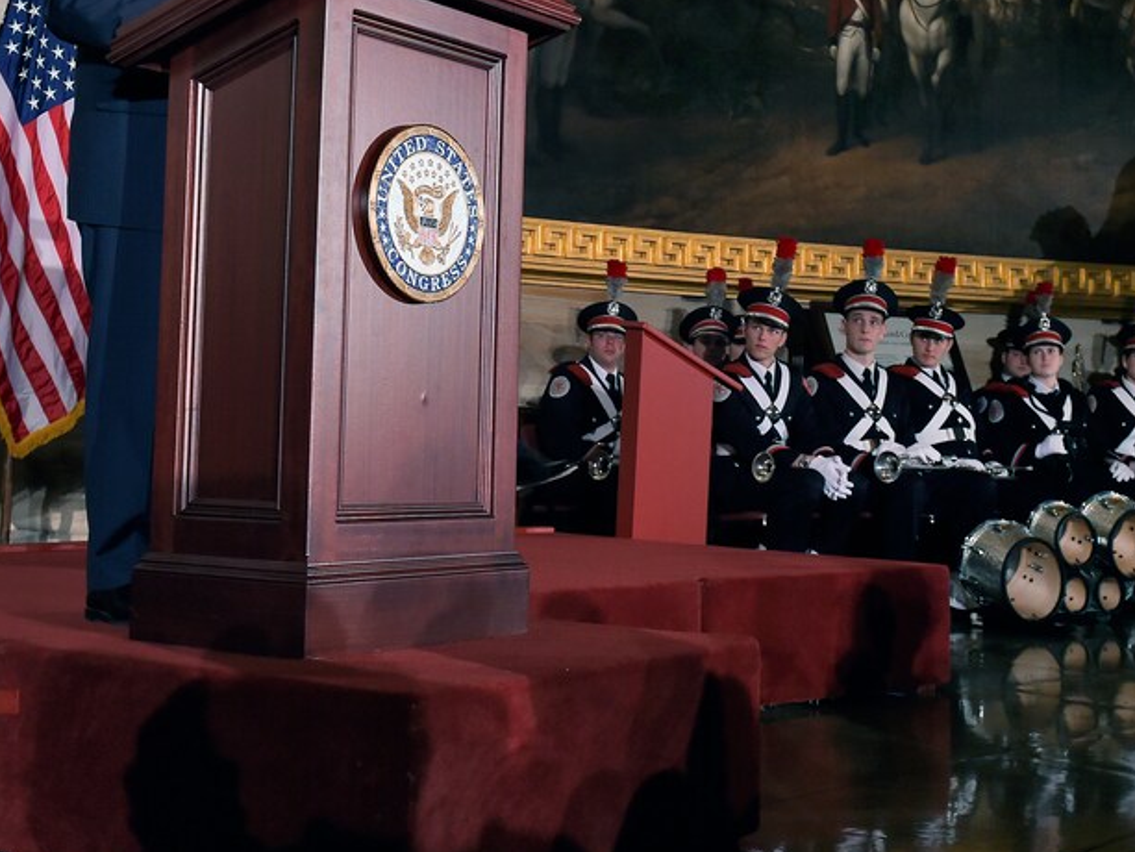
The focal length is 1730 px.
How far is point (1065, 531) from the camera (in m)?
7.129
